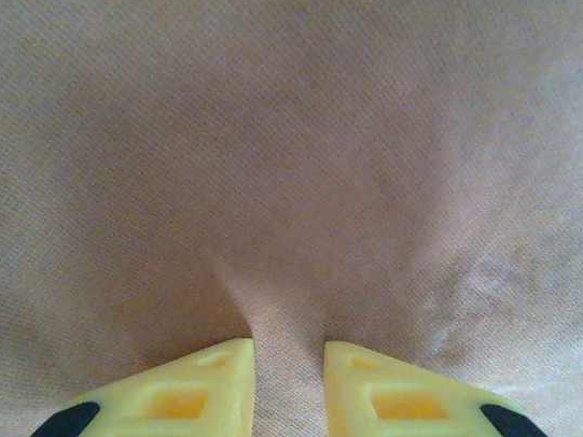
Q: From the camera, how far is the fabric at (x=294, y=138), in cm? Leave out the unit. Don't guess: give 'unknown' if it isn't shown.
A: 8.7
Q: Where along the depth axis is the spot at (x=141, y=366), counting from the camera, in cm? Leave out the unit.
A: 9.6
Q: Quick one: depth of the spot at (x=464, y=106), in cm? Leave out the unit.
A: 9.4
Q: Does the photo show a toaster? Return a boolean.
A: false
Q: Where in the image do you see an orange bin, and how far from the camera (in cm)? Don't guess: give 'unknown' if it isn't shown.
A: unknown
